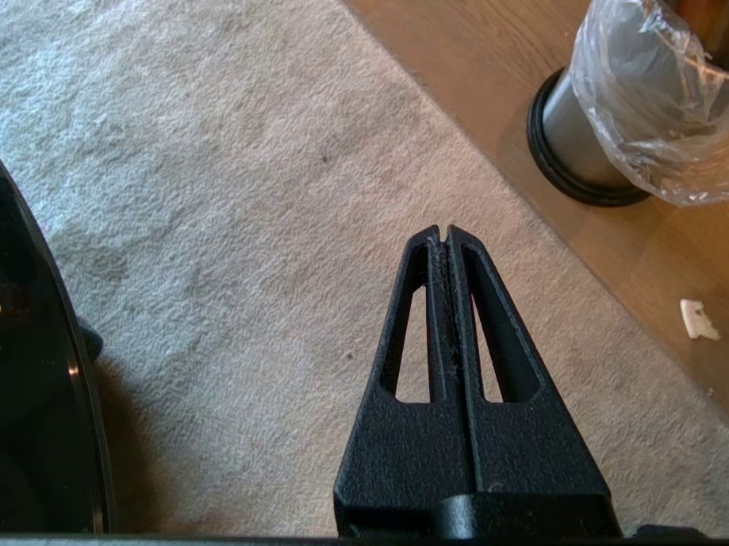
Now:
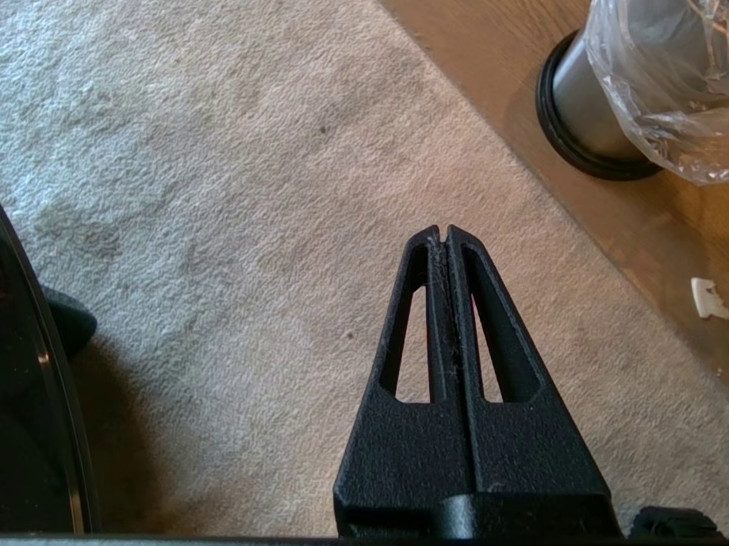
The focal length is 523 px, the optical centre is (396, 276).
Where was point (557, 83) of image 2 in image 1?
[546, 115]
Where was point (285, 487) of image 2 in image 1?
[285, 508]
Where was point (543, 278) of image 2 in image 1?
[537, 300]
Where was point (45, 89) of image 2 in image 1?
[61, 121]
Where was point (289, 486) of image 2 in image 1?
[288, 507]
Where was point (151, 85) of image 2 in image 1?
[162, 117]
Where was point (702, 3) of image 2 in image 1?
[674, 40]
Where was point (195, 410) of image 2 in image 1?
[197, 430]
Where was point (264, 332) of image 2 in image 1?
[266, 353]
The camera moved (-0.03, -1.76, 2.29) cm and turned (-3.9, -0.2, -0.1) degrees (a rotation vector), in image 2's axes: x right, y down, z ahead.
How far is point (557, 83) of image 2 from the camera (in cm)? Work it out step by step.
Same point in image 1: (546, 115)
Lens distortion: small
Corrected for the turn = (546, 115) rotated by (3.9, 0.2, 0.1) degrees = (552, 75)
Parallax in y = 75 - 83 = -8 px, too small to triangulate
Estimated depth ≈ 70.7 cm
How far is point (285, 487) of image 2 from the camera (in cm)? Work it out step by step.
Same point in image 1: (285, 508)
Lens distortion: small
Corrected for the turn = (285, 508) rotated by (3.9, 0.2, 0.1) degrees = (290, 466)
Parallax in y = 466 - 487 = -21 px
Pixels from centre = 466 - 276 = 190 px
Depth = (focal length * move down - pixels from centre * move ahead) / parallax = (523 * (-1.76) - 190 * 2.29) / (-21) = (-920.48 - 435.1) / (-21) = -1355.58 / (-21) = 64.6 cm
